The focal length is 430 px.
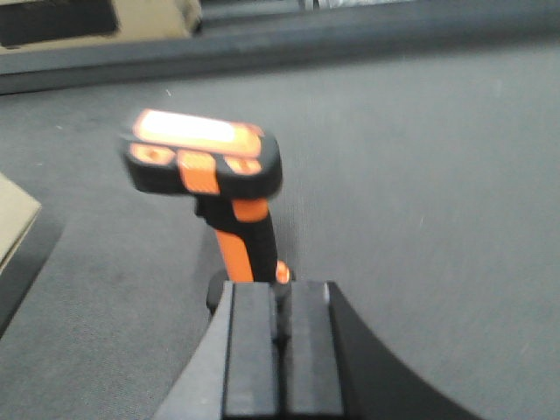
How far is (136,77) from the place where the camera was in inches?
32.71

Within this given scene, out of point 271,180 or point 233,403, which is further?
point 271,180

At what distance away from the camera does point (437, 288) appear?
1.203ft

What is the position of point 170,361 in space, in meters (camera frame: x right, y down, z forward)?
(-0.090, 0.132, 0.344)

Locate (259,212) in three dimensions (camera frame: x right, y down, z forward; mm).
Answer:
(-17, 12, 309)

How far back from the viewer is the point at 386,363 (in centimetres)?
8.6

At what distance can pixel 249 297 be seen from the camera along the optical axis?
11.0 centimetres

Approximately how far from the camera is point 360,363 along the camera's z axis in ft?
0.279

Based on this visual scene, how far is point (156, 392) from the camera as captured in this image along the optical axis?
0.325 m

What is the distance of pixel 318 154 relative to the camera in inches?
21.71

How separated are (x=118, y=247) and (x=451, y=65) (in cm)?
57.9

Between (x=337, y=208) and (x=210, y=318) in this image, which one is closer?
(x=210, y=318)

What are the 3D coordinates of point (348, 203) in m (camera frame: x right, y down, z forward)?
(0.072, 0.008, 0.469)

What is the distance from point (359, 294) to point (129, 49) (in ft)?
2.151

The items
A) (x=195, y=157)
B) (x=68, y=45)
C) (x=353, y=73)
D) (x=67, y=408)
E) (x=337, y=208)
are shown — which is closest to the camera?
(x=195, y=157)

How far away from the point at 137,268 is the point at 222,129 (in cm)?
21.0

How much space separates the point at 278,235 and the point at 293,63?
1.488ft

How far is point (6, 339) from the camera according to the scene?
0.382m

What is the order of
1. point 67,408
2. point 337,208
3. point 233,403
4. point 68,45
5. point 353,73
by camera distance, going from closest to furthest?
point 233,403, point 67,408, point 337,208, point 353,73, point 68,45

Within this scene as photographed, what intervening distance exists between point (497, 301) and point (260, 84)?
1.730 feet

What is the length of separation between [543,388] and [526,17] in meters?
0.655

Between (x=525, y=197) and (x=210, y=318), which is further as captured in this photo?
(x=525, y=197)

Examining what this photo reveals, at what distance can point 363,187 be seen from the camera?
0.487 m
